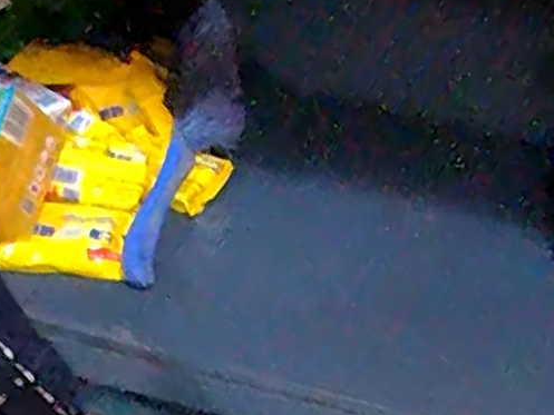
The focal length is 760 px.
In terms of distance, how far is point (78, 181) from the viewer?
2.131ft

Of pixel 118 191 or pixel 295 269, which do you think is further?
pixel 295 269

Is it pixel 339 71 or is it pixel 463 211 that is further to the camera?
pixel 463 211

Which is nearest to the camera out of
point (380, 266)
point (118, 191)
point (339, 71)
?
point (339, 71)

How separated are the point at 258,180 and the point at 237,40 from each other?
0.460ft

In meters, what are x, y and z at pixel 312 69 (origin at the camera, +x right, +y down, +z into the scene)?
(0.028, -0.110, 0.605)

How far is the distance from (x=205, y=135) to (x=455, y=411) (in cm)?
33.9

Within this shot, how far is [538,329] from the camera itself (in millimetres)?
675

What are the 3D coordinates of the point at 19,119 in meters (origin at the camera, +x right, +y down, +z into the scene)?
(-0.209, -0.071, 0.619)

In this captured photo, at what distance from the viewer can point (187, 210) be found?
2.215ft

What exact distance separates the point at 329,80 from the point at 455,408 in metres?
0.320

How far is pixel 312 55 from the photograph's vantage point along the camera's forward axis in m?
0.601

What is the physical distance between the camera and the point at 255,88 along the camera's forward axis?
0.653 m

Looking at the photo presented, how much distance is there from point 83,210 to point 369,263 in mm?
267

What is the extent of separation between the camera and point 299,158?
679mm

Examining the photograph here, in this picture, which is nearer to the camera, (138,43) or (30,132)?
(30,132)

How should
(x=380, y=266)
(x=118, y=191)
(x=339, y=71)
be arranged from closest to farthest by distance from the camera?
1. (x=339, y=71)
2. (x=118, y=191)
3. (x=380, y=266)

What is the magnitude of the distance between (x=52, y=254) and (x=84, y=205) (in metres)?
0.050

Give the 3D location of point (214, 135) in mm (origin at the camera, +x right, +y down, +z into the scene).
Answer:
(-58, -67, 709)

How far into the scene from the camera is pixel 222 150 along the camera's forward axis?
28.03 inches

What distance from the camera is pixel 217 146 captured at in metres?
0.712

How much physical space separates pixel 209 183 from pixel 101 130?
107 mm

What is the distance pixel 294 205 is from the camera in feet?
2.340
